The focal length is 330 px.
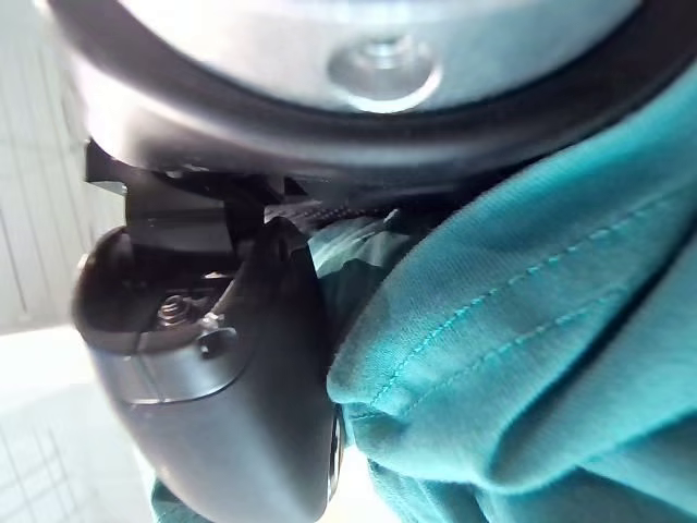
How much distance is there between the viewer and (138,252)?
66 mm

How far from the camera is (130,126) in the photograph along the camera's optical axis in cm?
5.2

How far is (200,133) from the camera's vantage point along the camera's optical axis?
0.049 metres

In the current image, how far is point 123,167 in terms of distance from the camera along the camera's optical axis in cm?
6.3

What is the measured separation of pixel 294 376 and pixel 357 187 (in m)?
0.041

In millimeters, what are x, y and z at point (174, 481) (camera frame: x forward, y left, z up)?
(65, 36, -43)

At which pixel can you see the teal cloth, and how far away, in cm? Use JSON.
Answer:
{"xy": [523, 359], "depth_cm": 5.2}

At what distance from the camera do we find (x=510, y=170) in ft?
0.180

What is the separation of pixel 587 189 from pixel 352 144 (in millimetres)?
36

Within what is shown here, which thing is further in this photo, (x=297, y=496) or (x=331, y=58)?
(x=297, y=496)

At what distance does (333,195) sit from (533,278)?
41 mm

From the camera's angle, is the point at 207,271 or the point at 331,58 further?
the point at 207,271

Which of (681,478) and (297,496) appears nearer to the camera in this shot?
(681,478)

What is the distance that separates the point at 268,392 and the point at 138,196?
0.144 ft

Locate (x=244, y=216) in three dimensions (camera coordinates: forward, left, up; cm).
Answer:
(6.5, 2.2, 1.0)

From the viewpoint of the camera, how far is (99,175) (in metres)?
0.066

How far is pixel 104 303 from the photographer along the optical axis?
0.195 feet

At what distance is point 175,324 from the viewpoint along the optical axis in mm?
55
